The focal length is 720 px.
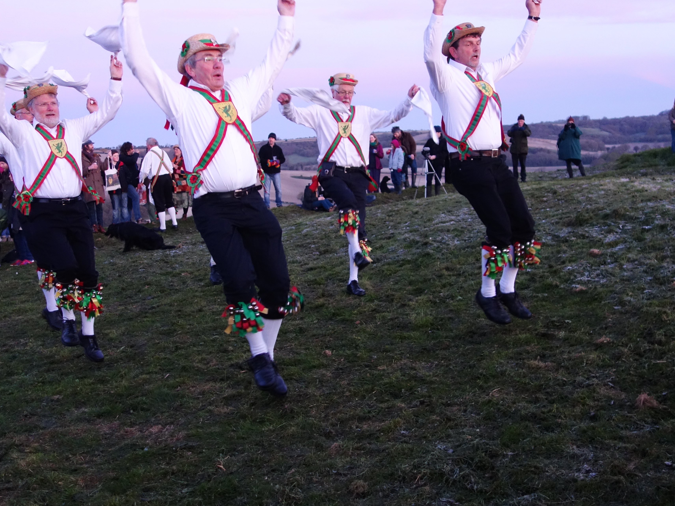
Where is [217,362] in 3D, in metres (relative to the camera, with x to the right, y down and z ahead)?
(-1.04, 0.95, 6.27)

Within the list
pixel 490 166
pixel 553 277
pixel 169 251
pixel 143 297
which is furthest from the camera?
pixel 169 251

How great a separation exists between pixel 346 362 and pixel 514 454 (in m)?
2.17

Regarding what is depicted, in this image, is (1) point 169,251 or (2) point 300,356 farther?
(1) point 169,251

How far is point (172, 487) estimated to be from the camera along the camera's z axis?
158 inches

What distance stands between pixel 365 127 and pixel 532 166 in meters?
35.9

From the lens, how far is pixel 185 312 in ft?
27.3

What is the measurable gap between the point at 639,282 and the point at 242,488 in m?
4.54

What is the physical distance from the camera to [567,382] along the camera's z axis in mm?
4774

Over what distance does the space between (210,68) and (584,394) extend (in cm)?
339

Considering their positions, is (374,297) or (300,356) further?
(374,297)

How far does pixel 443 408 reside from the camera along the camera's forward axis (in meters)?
4.67

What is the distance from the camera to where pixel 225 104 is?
5138 mm

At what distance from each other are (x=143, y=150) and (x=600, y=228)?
42.0ft

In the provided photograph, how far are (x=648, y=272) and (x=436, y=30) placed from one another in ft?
10.8

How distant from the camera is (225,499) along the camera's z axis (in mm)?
3820

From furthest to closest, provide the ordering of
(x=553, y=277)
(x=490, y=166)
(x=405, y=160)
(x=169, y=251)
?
(x=405, y=160) > (x=169, y=251) > (x=553, y=277) > (x=490, y=166)

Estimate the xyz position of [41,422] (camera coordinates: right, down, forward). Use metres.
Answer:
(-2.17, 1.25, 5.36)

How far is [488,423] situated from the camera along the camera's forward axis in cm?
435

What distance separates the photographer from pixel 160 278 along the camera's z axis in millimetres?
10838

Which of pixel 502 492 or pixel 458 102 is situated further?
pixel 458 102

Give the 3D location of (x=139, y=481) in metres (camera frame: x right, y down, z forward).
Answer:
(-1.13, 1.31, 4.15)

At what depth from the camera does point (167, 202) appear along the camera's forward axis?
17.0m
